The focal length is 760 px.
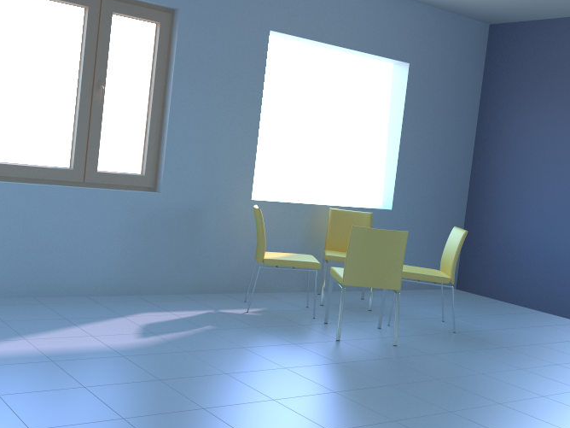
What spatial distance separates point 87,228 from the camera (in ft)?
16.2

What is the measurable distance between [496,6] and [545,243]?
2.03 metres

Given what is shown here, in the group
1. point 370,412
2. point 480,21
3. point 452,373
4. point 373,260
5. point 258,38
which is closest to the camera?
point 370,412

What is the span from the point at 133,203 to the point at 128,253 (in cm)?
34

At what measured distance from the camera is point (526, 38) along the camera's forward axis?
264 inches

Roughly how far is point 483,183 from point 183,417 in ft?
15.5

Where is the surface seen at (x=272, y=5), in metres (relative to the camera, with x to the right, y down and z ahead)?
(-0.09, -1.54, 5.58)

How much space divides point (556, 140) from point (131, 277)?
3.72m

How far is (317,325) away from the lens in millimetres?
4920

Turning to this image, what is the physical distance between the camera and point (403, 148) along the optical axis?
6560 mm

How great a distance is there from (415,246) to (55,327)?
3641 millimetres

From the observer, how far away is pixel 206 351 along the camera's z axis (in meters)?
3.97

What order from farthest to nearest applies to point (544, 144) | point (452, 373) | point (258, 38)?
1. point (544, 144)
2. point (258, 38)
3. point (452, 373)

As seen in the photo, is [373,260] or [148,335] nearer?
[148,335]

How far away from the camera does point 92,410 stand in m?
2.93

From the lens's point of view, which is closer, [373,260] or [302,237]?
[373,260]

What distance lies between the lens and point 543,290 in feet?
21.2

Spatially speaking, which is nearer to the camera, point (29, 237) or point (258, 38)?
point (29, 237)

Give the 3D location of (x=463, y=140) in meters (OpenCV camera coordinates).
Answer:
(1.66, -0.68, 7.01)

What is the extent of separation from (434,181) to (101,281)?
3235mm

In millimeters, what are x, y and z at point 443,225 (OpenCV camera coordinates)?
(1462, 110, 6993)

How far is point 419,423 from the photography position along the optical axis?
126 inches

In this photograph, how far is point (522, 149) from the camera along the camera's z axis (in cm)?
668
